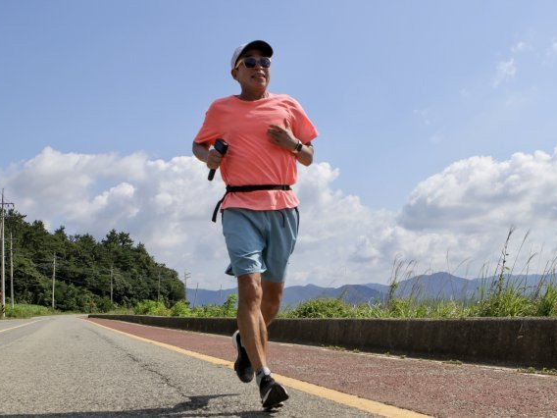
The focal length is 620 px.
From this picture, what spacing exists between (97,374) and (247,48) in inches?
125

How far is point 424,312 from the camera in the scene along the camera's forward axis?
8.44 m

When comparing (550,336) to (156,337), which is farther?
(156,337)

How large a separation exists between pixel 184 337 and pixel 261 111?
10.2m

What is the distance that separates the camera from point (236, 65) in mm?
3806

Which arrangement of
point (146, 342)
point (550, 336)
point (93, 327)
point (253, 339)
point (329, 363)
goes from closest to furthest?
point (253, 339) < point (550, 336) < point (329, 363) < point (146, 342) < point (93, 327)

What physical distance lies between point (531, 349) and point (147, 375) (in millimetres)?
3170

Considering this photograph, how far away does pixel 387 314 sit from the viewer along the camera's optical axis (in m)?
9.12

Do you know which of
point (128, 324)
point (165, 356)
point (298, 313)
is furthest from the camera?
point (128, 324)

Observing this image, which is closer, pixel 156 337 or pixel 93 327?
pixel 156 337

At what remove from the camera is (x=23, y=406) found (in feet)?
12.0

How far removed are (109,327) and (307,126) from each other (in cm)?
1991

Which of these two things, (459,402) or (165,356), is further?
(165,356)

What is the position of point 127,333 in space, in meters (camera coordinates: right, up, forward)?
(-3.92, -3.22, 16.05)

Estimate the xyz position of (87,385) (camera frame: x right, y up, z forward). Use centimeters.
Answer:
(-141, -130, 457)

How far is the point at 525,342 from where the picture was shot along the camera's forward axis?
5.18m

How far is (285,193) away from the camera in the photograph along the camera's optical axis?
365 centimetres

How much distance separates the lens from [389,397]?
3642 millimetres

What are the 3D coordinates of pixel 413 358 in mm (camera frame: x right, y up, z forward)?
(1383, -1534, 6370)

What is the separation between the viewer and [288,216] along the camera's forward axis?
3.63m

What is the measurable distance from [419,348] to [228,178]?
3.78 metres

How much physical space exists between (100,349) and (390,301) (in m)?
4.38

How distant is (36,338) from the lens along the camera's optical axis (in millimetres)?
12719
